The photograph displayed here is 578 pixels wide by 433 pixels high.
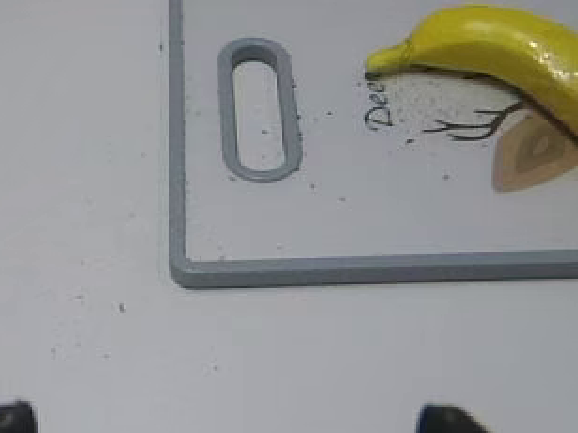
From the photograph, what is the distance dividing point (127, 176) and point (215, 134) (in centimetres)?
5.2

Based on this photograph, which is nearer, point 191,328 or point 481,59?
point 191,328

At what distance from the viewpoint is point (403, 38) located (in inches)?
21.04

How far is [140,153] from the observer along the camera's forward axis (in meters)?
0.474

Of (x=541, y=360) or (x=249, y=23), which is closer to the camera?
(x=541, y=360)

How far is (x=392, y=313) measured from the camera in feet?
1.370

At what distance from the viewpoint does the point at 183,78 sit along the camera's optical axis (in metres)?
0.509

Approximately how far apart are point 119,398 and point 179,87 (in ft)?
0.633

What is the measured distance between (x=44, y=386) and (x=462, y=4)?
33.3 cm

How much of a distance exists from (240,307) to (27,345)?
0.095 m

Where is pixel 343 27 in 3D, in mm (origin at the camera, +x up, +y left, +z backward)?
(109, -31, -541)

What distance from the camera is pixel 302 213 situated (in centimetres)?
44.6

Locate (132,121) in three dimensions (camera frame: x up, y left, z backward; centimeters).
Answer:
(5.1, 8.4, -49.0)

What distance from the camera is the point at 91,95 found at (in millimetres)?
502

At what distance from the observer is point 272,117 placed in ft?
1.618

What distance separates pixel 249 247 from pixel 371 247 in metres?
0.057

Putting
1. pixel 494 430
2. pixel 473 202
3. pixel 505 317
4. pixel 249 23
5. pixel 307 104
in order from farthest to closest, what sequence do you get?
pixel 249 23 → pixel 307 104 → pixel 473 202 → pixel 505 317 → pixel 494 430

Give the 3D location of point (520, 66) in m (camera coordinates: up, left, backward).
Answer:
(0.077, -0.118, -0.489)

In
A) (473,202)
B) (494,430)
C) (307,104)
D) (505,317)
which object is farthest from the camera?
(307,104)

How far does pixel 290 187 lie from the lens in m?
0.456

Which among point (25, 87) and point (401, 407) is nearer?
point (401, 407)

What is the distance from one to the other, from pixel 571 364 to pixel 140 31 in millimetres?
301

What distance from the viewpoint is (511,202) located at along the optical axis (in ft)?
1.494
